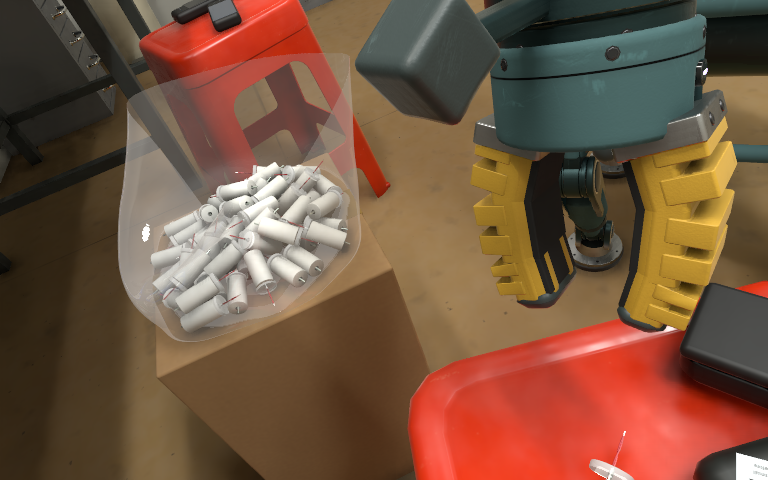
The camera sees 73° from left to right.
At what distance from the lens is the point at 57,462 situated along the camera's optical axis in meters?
0.920

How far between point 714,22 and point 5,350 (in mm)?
1450

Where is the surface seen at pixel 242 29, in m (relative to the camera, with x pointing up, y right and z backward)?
(0.369, -0.248, -0.908)

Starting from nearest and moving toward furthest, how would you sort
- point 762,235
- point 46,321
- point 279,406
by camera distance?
point 279,406 < point 762,235 < point 46,321

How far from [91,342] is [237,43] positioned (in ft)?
2.329

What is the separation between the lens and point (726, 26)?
57.5 centimetres

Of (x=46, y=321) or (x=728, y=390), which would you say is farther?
(x=46, y=321)

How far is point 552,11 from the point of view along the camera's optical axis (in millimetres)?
153

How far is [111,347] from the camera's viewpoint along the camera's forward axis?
1.091 m

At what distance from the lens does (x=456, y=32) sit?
4.71 inches

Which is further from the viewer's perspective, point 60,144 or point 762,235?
point 60,144

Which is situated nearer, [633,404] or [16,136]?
[633,404]

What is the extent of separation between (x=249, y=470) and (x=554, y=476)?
66.9 centimetres

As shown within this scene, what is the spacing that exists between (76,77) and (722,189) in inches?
85.99

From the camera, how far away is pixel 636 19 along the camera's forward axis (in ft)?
0.494

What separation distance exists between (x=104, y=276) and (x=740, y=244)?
135.3 cm

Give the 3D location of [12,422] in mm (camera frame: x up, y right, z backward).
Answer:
(-357, -727, -1014)

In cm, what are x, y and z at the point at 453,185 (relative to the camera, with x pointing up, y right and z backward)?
(12.4, 15.8, -117.7)

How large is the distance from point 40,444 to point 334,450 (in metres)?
0.666

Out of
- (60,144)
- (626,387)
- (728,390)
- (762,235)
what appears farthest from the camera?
(60,144)

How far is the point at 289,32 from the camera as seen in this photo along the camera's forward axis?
95.9 cm

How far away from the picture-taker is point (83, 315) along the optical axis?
46.84 inches

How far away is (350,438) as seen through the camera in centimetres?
63.6
